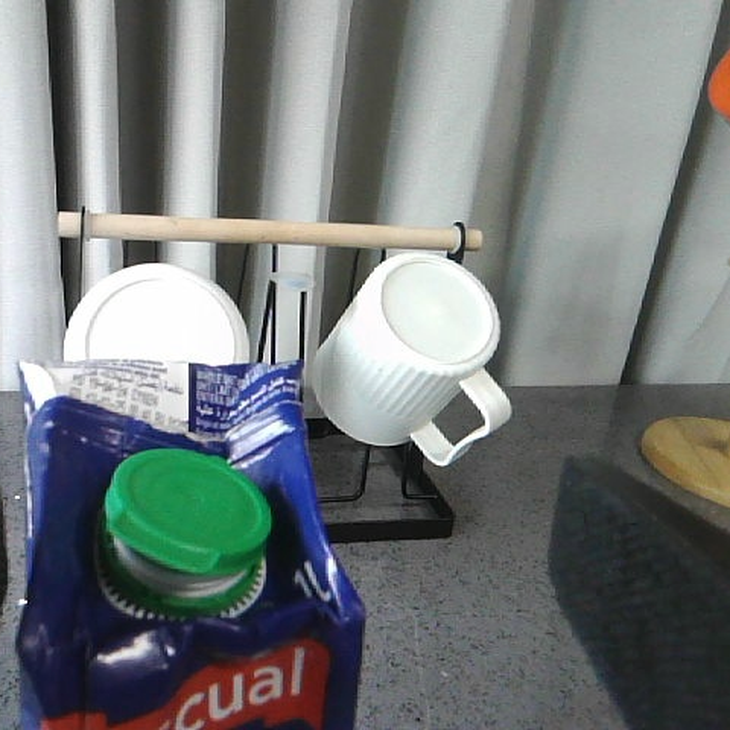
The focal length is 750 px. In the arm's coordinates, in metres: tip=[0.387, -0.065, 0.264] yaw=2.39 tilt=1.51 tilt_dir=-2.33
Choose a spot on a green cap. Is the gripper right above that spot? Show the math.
Green cap: at (181, 508)
Spot straight below the gripper: (275, 645)
Offset right in the picture: about -0.018 m
Offset up in the picture: about 0.016 m
Picture right, in the arm's axes = (cos(yaw), sin(yaw)) = (cos(2.39), sin(2.39)) = (-0.731, 0.683)
Picture up, in the arm's axes = (-sin(yaw), cos(yaw)) = (-0.683, -0.731)
Move = offset right * picture right + offset up * picture up = -0.018 * (-0.731, 0.683) + 0.016 * (-0.683, -0.731) = (0.002, -0.024) m
New position = tip + move = (0.387, -0.065) + (0.002, -0.024) = (0.389, -0.089) m
Length of the move = sqrt(0.002^2 + (-0.024)^2) = 0.024 m
Lined up (within 0.02 m)? 0.024 >= 0.02, so no
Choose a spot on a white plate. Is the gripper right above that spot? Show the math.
White plate: at (151, 311)
Spot straight below the gripper: (275, 645)
Offset right in the picture: about -0.056 m
Offset up in the picture: about 0.234 m
Picture right, in the arm's axes = (cos(yaw), sin(yaw)) = (cos(2.39), sin(2.39)) = (-0.731, 0.683)
Picture up, in the arm's axes = (-sin(yaw), cos(yaw)) = (-0.683, -0.731)
Move = offset right * picture right + offset up * picture up = -0.056 * (-0.731, 0.683) + 0.234 * (-0.683, -0.731) = (-0.119, -0.209) m
New position = tip + move = (0.387, -0.065) + (-0.119, -0.209) = (0.268, -0.274) m
Length of the move = sqrt((-0.119)^2 + (-0.209)^2) = 0.241 m
Lined up (within 0.02 m)? 0.241 >= 0.02, so no
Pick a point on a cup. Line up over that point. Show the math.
Cup: at (411, 342)
Spot straight below the gripper: (275, 645)
Offset right in the picture: about 0.072 m
Offset up in the picture: about 0.247 m
Picture right, in the arm's axes = (cos(yaw), sin(yaw)) = (cos(2.39), sin(2.39)) = (-0.731, 0.683)
Picture up, in the arm's axes = (-sin(yaw), cos(yaw)) = (-0.683, -0.731)
Move = offset right * picture right + offset up * picture up = 0.072 * (-0.731, 0.683) + 0.247 * (-0.683, -0.731) = (-0.221, -0.131) m
New position = tip + move = (0.387, -0.065) + (-0.221, -0.131) = (0.166, -0.196) m
Length of the move = sqrt((-0.221)^2 + (-0.131)^2) = 0.257 m
Already lined up (within 0.02 m)? 0.257 >= 0.02, so no
